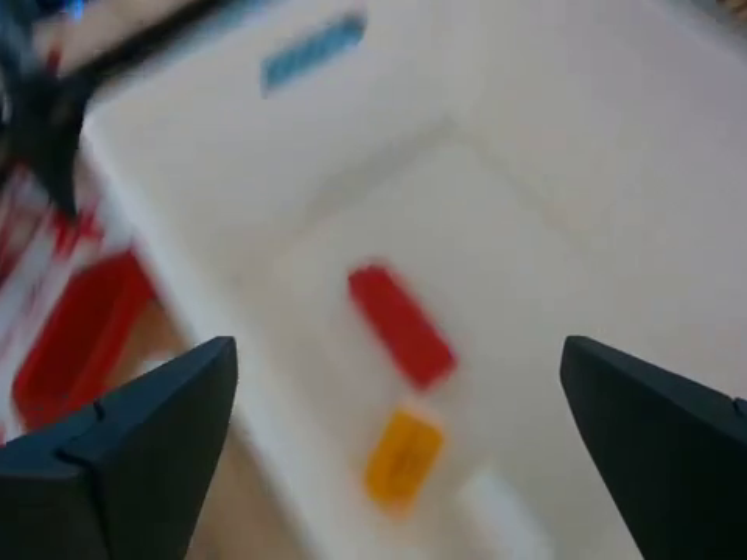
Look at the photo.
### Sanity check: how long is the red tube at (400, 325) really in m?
Estimated 0.114 metres.

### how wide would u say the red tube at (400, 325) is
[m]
It measures about 0.041 metres.

